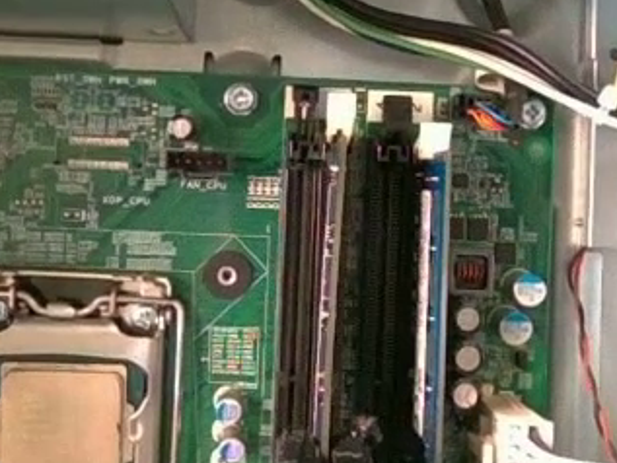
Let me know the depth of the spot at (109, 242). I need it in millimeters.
The camera is 190 millimeters from the spot at (109, 242).
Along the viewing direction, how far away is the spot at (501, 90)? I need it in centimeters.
Roughly 19.3 centimeters.
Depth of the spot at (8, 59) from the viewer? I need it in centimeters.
Approximately 19.0 centimeters.
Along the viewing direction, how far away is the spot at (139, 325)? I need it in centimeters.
Around 18.9 centimeters.
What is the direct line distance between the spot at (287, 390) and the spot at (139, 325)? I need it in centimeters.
Straight line: 3.9 centimeters.
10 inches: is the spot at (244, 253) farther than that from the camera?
no
